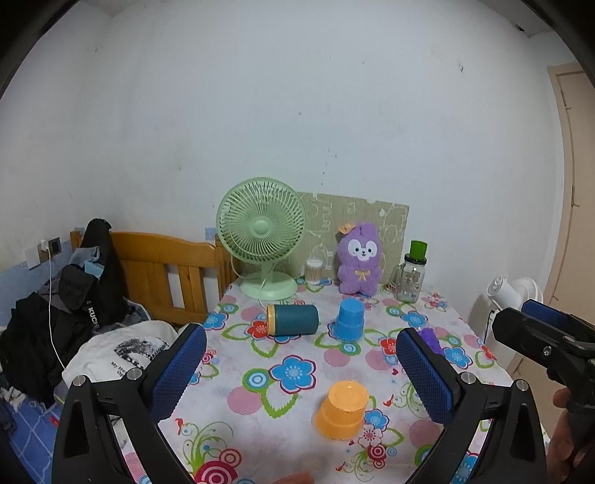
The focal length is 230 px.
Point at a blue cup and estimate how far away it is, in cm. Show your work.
Location: (350, 320)
Edge pixels: (335, 318), (364, 321)
Span in the image = √((364 - 335)² + (321 - 318)²) = 29 px
True span ≈ 6.2 cm
Depth = focal length × true span / span in the image = 230 × 6.2 / 29 = 49.2 cm
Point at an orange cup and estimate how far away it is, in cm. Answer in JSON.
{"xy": [343, 410], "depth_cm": 22.7}
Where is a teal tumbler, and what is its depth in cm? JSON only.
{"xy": [294, 319], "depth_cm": 47.3}
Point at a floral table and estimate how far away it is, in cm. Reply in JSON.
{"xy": [238, 372], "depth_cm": 36.7}
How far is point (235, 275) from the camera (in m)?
0.759
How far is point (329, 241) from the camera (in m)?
0.753
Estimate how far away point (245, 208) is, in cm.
51.1
